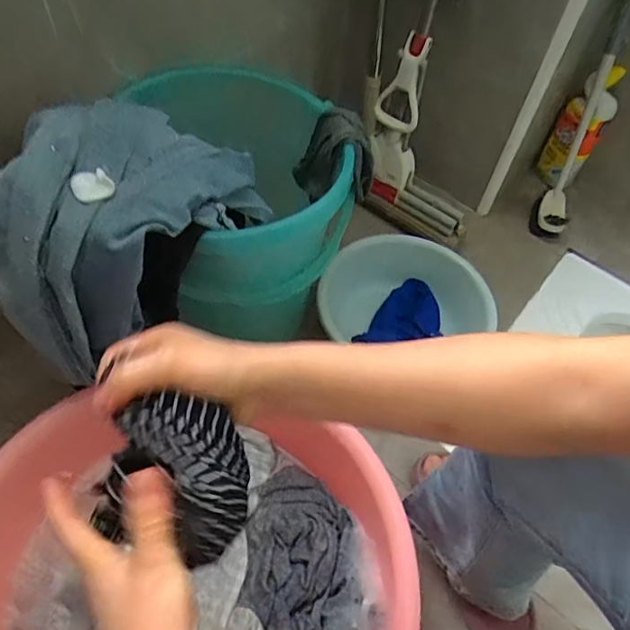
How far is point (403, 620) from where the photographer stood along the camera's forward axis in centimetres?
52.6

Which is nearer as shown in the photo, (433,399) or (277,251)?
(433,399)

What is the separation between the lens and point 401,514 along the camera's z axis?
1.939ft

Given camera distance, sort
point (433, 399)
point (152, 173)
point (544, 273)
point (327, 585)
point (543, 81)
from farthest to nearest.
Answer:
point (544, 273)
point (543, 81)
point (327, 585)
point (152, 173)
point (433, 399)

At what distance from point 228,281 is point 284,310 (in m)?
0.11

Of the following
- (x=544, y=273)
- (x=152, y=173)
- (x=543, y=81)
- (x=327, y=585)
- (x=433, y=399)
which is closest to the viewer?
(x=433, y=399)

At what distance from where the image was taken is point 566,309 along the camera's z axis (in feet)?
3.47

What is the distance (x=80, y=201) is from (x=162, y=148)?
104mm

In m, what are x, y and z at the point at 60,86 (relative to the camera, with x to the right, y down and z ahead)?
(-0.312, -0.281, 0.636)

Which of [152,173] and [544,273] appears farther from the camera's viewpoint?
[544,273]

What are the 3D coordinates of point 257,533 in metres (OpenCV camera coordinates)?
(-0.070, 0.266, 0.635)

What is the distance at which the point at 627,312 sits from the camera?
1.07m

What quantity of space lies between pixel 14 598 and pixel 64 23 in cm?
66.7

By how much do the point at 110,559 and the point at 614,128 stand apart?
48.39 inches

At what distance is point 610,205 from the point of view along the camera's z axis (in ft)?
3.72

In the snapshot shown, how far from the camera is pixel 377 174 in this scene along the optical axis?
1.03 meters

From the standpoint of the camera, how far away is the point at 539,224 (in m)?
1.13

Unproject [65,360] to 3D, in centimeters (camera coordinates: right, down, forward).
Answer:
(-26.1, 4.7, 54.4)

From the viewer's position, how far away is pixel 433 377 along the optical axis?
0.31 meters

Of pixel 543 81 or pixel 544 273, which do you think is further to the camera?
pixel 544 273

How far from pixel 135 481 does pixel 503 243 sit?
1066 millimetres

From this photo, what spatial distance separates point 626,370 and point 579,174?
1088mm

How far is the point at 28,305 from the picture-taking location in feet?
1.65
